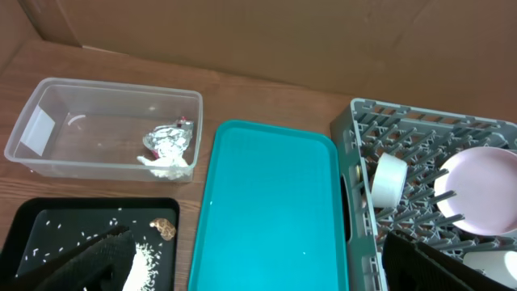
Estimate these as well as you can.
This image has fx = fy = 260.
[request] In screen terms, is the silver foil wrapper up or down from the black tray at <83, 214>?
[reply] up
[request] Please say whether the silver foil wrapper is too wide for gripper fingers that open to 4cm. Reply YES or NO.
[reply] YES
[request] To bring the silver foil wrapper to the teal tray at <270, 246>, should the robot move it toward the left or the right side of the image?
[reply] right
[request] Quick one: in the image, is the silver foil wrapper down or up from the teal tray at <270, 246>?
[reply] up
